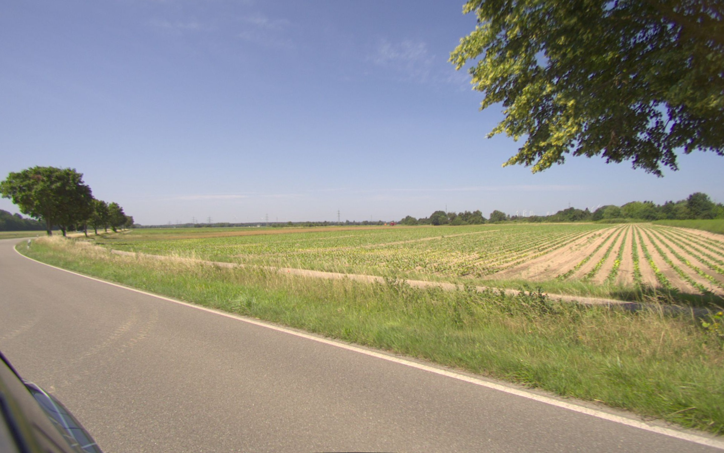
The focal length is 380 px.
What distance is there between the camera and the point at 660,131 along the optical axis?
6.60 metres

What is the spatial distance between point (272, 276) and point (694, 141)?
9.97 m

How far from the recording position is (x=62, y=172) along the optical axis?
180 ft

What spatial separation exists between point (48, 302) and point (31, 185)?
55.5 metres

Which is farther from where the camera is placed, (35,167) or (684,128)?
(35,167)

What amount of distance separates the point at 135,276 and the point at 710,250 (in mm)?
36210

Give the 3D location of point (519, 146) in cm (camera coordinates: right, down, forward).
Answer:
(274, -128, 631)

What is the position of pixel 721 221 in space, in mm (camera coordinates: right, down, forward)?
(42415, -369, 43646)

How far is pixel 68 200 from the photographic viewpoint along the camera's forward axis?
51.3 meters

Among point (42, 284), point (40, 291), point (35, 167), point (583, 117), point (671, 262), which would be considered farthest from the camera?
point (35, 167)

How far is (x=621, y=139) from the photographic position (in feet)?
19.8

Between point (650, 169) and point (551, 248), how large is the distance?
3015cm

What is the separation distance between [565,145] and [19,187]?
208ft

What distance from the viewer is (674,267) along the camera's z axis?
1897 centimetres

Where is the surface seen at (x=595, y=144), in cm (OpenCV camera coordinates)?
(394, -129, 621)

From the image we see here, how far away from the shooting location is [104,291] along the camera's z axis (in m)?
9.96

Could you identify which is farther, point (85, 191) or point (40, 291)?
point (85, 191)

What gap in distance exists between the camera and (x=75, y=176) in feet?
177

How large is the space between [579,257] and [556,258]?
63.2 inches

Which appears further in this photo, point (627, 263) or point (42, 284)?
point (627, 263)

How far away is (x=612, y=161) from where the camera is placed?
701cm

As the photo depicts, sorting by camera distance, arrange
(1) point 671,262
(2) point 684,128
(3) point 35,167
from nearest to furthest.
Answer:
(2) point 684,128 < (1) point 671,262 < (3) point 35,167

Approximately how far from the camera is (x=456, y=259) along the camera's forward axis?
26673 millimetres
